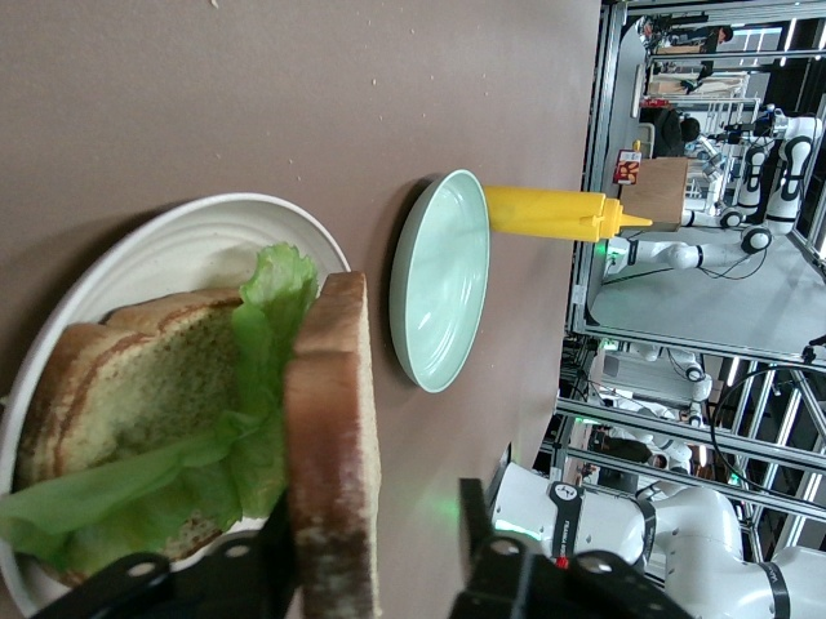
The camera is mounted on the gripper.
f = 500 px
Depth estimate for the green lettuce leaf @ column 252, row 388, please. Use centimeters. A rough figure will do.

Approximately 21 cm.

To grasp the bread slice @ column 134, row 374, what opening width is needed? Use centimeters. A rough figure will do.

Around 5 cm, I'd say.

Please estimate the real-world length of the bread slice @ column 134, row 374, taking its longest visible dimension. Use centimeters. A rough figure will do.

8 cm end to end.

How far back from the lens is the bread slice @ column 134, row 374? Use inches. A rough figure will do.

About 7 in.

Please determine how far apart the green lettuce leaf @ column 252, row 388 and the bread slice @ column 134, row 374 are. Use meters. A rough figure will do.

Somewhere around 0.05 m.

